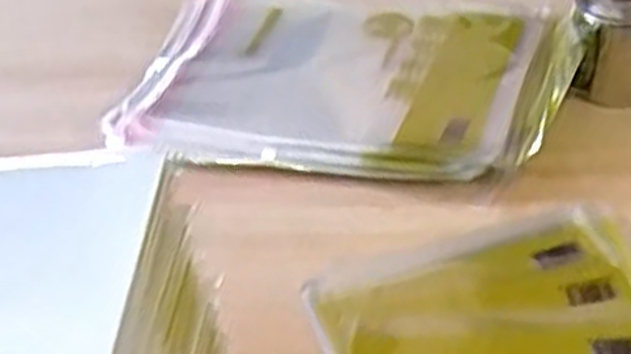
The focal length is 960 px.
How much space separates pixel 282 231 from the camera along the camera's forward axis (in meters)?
0.736

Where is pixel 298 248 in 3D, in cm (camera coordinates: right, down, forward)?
(-1.3, 5.4, 72.8)

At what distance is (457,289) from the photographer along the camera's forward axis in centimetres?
69.4

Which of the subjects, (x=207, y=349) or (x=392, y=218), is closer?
(x=207, y=349)

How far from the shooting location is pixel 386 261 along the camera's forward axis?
2.379 ft

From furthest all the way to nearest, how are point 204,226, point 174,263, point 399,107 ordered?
1. point 399,107
2. point 204,226
3. point 174,263

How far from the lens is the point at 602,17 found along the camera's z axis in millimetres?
808

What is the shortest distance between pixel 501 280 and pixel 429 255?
61 mm

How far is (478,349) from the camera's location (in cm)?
64.2

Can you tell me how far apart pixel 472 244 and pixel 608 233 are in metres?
0.101

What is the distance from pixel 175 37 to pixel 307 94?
0.605 ft

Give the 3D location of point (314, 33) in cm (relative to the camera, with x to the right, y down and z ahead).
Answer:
(-0.1, -13.8, 92.6)

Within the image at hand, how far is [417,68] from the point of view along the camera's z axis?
85.7 cm

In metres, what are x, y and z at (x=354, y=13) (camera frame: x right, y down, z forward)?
(0.039, -0.161, 0.949)

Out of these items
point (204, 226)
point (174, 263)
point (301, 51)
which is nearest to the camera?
point (174, 263)

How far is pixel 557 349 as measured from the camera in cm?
63.5

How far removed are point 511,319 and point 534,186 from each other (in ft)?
0.456

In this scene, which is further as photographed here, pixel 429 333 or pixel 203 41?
pixel 203 41

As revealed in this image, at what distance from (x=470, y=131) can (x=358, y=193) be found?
0.343 feet

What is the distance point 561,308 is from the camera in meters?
0.663

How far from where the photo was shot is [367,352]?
2.132 feet

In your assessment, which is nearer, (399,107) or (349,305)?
(349,305)

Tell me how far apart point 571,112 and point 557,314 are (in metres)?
0.244
